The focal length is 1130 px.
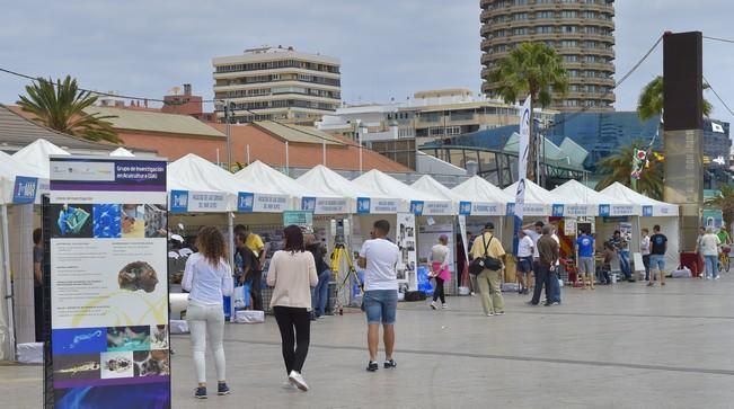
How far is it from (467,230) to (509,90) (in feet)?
65.3

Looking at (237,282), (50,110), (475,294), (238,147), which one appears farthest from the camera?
(238,147)

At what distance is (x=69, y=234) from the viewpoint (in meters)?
8.32

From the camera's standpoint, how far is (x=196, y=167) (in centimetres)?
2116

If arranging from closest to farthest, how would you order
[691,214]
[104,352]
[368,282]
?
[104,352] < [368,282] < [691,214]

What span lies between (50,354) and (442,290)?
49.6 ft

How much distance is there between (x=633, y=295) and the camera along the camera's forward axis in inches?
1033

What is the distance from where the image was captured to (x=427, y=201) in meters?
26.1

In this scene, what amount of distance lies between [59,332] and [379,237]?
16.6 feet

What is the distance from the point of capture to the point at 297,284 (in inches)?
442

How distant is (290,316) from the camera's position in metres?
11.3

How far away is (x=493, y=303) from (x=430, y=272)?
3139 millimetres

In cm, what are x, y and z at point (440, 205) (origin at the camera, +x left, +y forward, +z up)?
(-173, 2669, -3)

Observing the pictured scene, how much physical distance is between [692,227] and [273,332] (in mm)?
24664

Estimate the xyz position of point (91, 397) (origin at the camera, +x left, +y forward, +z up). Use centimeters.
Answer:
(206, 843, -144)

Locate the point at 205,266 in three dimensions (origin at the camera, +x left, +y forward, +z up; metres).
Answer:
(1.50, 10.52, -0.58)

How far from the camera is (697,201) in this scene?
130ft

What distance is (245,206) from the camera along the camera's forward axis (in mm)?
21016

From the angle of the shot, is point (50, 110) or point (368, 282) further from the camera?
point (50, 110)

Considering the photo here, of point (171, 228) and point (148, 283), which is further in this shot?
point (171, 228)

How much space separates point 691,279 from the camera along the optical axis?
111 feet

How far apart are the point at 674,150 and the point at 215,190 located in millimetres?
24333

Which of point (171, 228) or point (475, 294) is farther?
point (475, 294)
